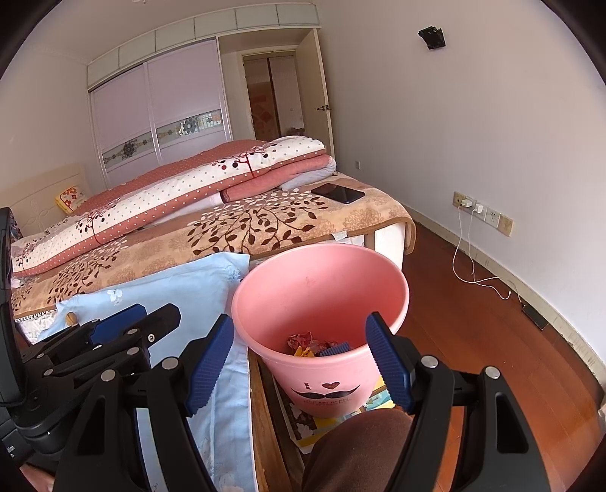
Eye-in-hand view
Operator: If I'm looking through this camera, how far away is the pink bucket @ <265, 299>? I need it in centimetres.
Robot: It's about 36cm away.
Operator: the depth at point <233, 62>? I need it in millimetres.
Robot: I'd say 2180mm.
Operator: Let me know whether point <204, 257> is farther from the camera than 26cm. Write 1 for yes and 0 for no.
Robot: 1
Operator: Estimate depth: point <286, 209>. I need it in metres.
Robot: Roughly 0.59m.
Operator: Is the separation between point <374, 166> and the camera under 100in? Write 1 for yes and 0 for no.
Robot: 1
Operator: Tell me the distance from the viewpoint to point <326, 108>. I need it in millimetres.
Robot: I'd estimate 2223mm.
